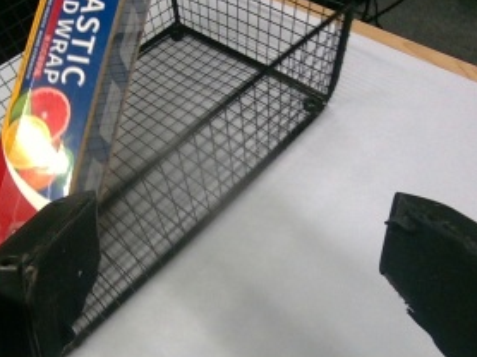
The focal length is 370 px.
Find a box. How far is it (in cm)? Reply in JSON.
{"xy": [50, 155], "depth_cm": 21.1}
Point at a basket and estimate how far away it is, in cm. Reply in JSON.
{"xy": [194, 127], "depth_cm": 20.8}
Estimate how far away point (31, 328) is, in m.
0.065
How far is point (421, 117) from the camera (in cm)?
32.2
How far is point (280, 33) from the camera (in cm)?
39.5
